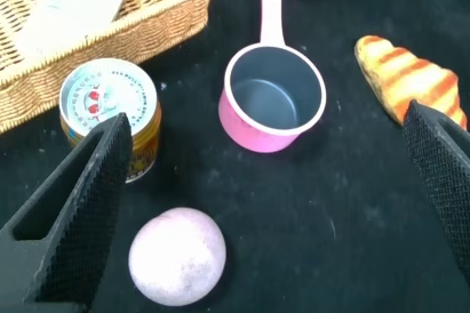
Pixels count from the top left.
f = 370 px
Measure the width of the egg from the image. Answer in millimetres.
The physical width of the egg comes out to 66 mm.
